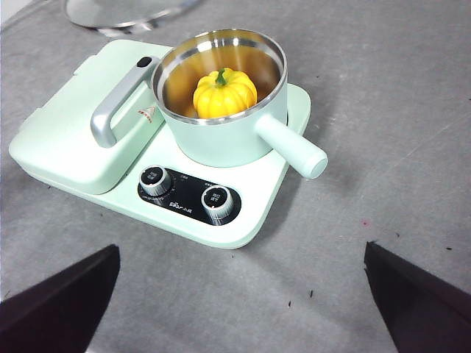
How is the lid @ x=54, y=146 positioned relative to the gripper's fingertips? Answer with x, y, z in centimeters, where the camera axes are x right, y down, z forward.
(-23.7, -6.6, 29.9)
What would the coordinates of the silver handle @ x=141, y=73 be in the camera's reference frame (x right, y down, z forward), in centimeters?
(-12.7, -13.0, 42.3)
